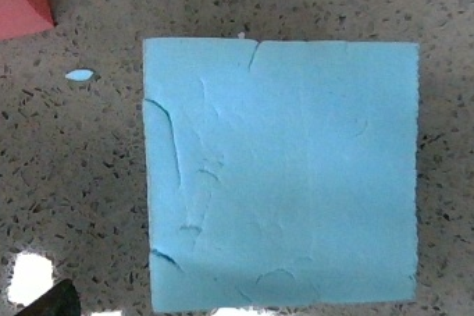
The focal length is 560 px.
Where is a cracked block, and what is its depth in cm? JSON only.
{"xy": [282, 191], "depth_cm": 12.3}
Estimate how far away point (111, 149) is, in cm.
17.7
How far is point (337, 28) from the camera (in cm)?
18.6
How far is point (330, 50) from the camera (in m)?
0.123
